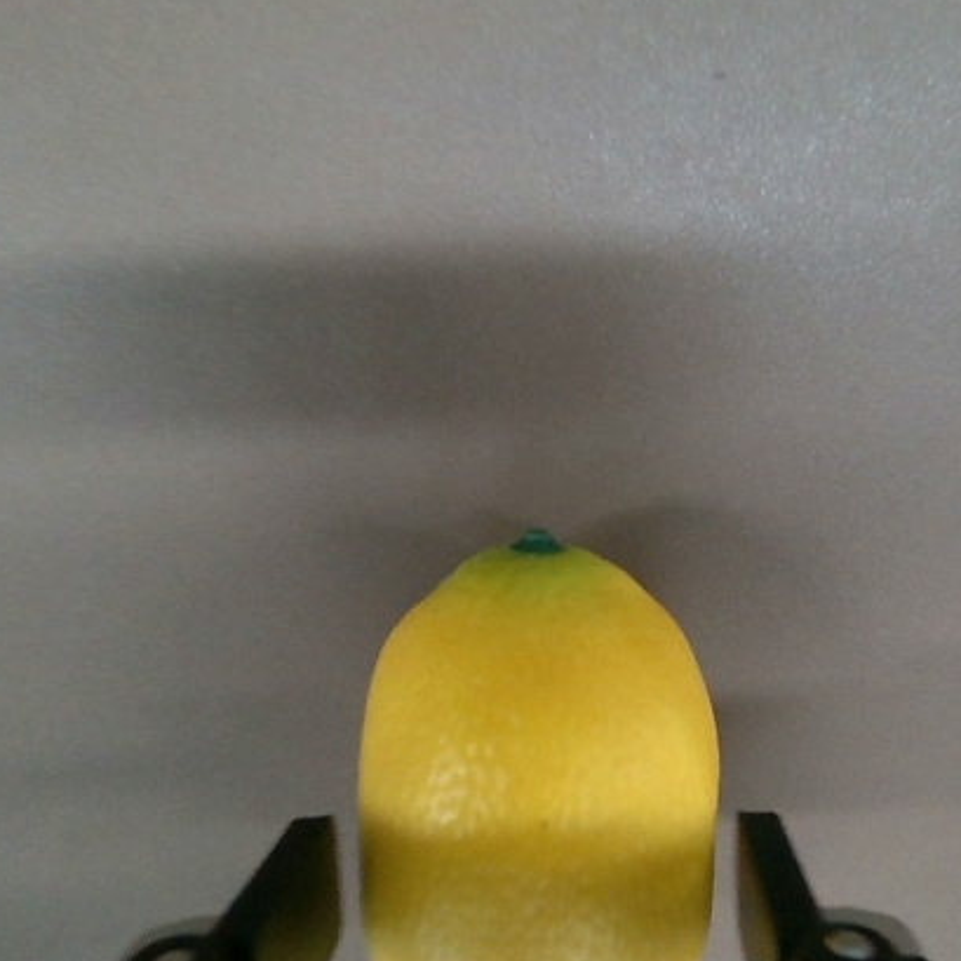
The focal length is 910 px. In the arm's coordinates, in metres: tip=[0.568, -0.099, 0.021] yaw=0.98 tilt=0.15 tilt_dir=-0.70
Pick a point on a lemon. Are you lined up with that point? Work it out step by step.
Lemon: at (539, 797)
Where the gripper would land: (535, 849)
Error right in the image ≈ 0.003 m
Error up in the image ≈ 0.032 m
Image right, in the arm's axes = (cos(yaw), sin(yaw)) = (cos(0.98), sin(0.98)) = (0.557, 0.830)
Image up, in the arm's axes = (-sin(yaw), cos(yaw)) = (-0.830, 0.557)
Move = error right · image right + error up · image up = 0.003 · (0.557, 0.830) + 0.032 · (-0.830, 0.557) = (-0.025, 0.020) m
New position = tip + move = (0.568, -0.099) + (-0.025, 0.020) = (0.543, -0.079) m
Distance to move = √((-0.025)² + 0.020²) = 0.032 m
Lined up (within 0.02 m)? 0.032 ≥ 0.02, so no
